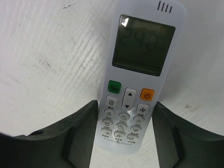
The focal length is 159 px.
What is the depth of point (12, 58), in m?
0.14
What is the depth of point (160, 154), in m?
0.11
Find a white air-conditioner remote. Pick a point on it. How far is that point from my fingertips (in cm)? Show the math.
Where the fingertips would meet: at (124, 103), depth ≈ 14.9 cm
White air-conditioner remote: at (140, 60), depth ≈ 11.3 cm
Forward = object depth − fingertip depth = 11.3 − 14.9 = -3.6 cm
Right of the fingertips ≈ 1.2 cm
Down from the fingertips ≈ -3.5 cm
Distance = √(forward² + right² + down²) = √((-3.6)² + 1.2² + (-3.5)²) = 5.2 cm
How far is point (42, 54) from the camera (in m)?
0.14
